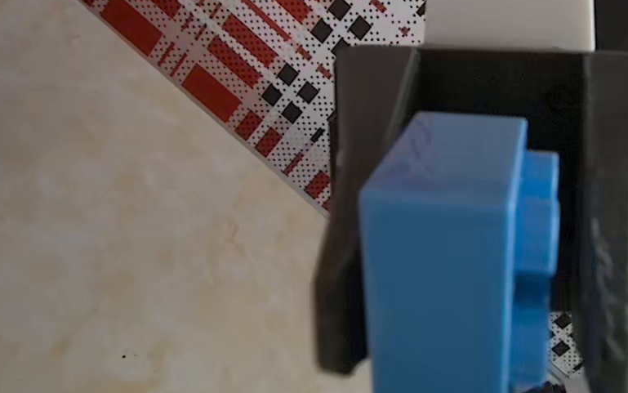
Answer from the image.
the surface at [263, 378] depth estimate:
47 cm
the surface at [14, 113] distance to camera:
49 cm
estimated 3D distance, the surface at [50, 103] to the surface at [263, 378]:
28 cm
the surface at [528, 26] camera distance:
14 cm
